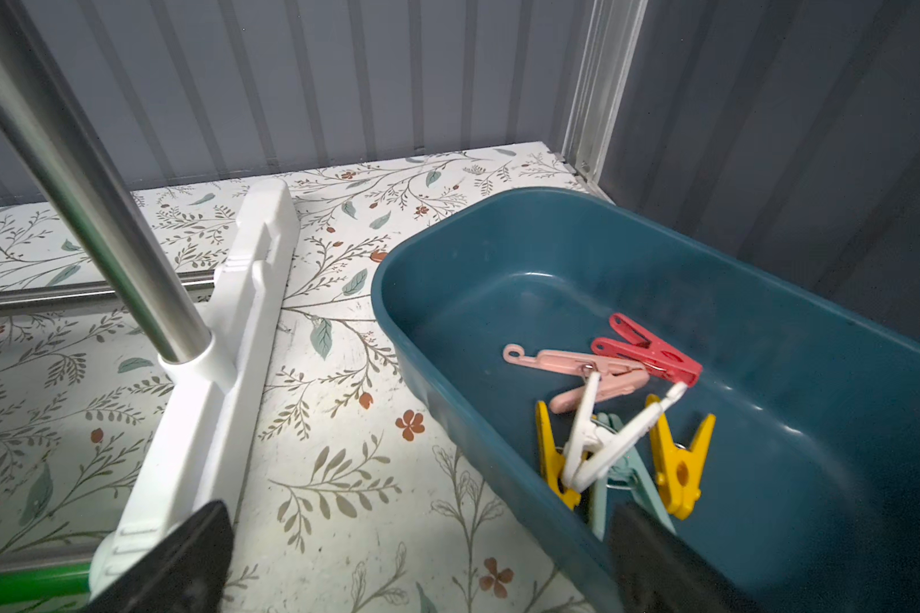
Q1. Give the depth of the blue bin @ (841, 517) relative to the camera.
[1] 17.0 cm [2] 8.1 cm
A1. [1]

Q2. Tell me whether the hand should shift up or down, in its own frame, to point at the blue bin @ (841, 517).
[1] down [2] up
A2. [1]

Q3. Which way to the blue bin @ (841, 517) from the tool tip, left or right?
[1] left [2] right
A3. [2]

